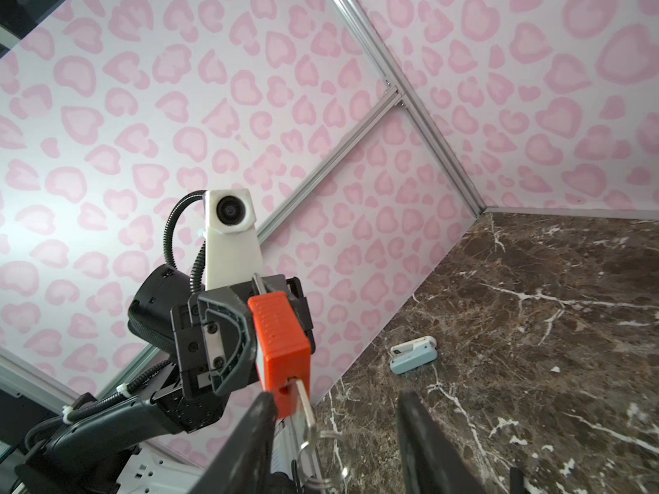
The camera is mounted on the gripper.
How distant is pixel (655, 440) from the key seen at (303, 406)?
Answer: About 41.9cm
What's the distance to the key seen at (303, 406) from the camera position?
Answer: About 11.7cm
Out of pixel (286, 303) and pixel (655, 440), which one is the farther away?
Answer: Pixel (655, 440)
